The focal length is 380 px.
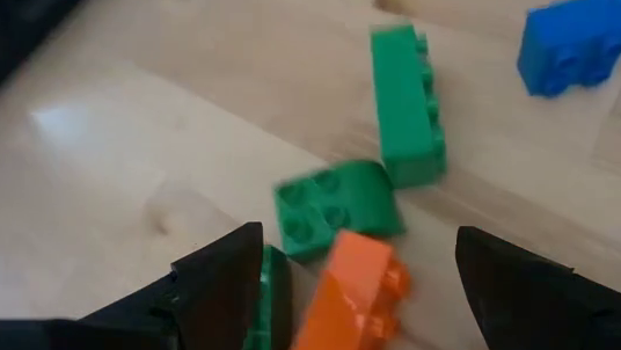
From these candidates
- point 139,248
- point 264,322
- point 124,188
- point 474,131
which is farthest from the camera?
point 124,188

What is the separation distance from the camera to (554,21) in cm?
13.7

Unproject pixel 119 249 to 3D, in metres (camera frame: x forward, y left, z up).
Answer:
(0.200, 0.099, -0.039)

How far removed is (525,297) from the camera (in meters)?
0.072

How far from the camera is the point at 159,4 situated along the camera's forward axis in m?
0.288

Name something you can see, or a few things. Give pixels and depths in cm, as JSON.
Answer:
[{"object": "orange block", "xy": [348, 314], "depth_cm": 11.6}]

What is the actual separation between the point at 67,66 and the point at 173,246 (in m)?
0.195

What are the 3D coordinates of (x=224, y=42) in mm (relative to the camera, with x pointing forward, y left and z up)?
(244, 55, 85)

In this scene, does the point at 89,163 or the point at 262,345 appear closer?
the point at 262,345

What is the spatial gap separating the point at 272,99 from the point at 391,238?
0.103m

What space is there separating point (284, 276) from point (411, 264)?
5.1 centimetres

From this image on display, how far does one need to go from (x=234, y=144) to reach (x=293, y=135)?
0.034m

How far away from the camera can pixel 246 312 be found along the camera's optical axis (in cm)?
8.6

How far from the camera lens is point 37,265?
0.706 ft

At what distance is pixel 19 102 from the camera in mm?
294

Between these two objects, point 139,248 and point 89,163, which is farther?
point 89,163

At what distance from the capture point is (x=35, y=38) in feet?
1.030

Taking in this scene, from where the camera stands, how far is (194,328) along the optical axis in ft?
0.202
